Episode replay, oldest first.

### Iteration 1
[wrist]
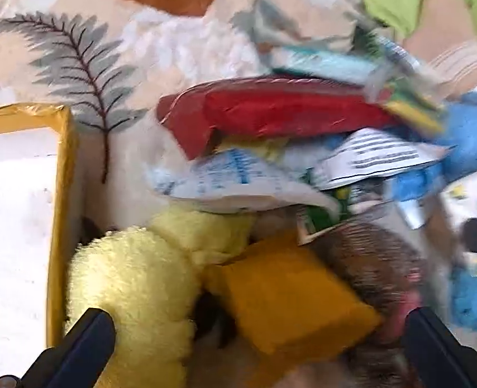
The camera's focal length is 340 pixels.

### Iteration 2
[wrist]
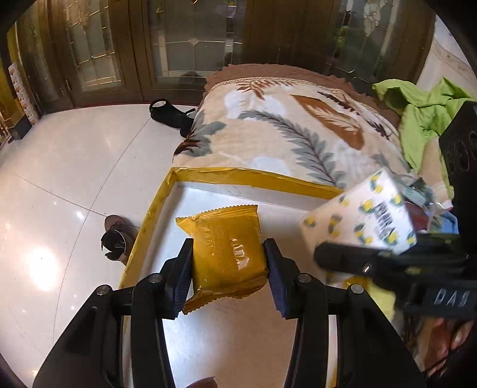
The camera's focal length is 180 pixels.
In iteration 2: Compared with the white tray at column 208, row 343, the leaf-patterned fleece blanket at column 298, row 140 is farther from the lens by 5 in.
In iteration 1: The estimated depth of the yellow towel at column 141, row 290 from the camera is 5 in.
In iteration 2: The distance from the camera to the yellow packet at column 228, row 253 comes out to 4 in.
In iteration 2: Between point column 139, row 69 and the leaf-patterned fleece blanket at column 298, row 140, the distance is 44 in.
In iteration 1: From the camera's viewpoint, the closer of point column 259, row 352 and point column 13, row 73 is point column 259, row 352.
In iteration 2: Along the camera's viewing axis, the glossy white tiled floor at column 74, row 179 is 27 in out.
